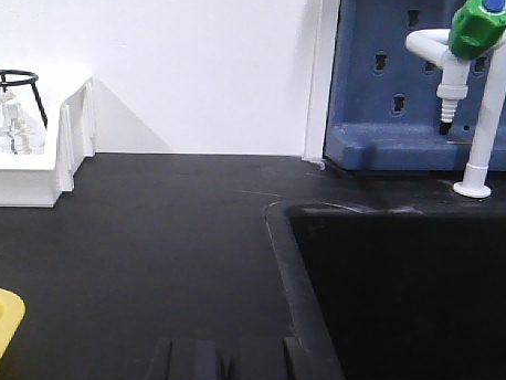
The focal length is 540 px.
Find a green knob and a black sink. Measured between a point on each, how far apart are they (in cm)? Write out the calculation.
Green knob: pixel (478, 52), depth: about 45.2 cm
Black sink: pixel (445, 318), depth: about 69.3 cm
Offset across the image: about 26.7 cm
Depth offset = 69.3 - 45.2 = 24.1 cm
Straight-line distance = sqrt(offset across the image^2 + depth offset^2) = sqrt(26.7^2 + 24.1^2) = 36.0 cm
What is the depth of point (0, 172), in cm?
58.7
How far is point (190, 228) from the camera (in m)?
0.586
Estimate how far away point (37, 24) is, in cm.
73.1
